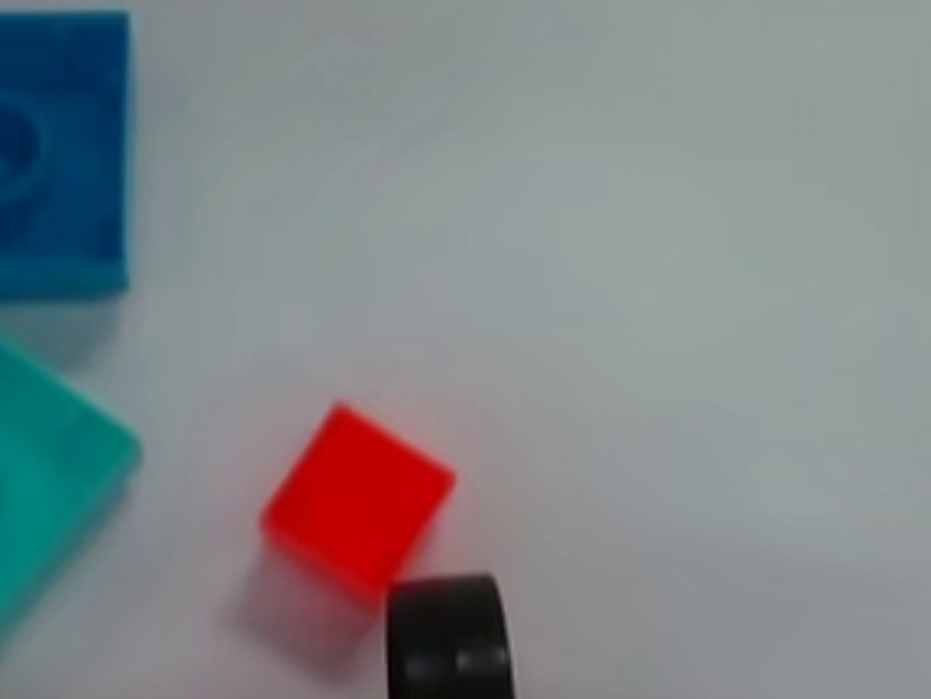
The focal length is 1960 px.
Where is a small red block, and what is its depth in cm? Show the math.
Pixel: (350, 512)
Edges: (316, 568), (396, 438)
Span in pixels = sqrt((396 - 316)^2 + (568 - 438)^2) = 153 px
Physical span: about 1.6 cm
Depth = focal length * physical span / span in pixels = 1960 * 1.6 / 153 = 20.5 cm
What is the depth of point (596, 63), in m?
0.24
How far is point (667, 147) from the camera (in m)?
0.24
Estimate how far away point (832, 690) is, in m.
0.22
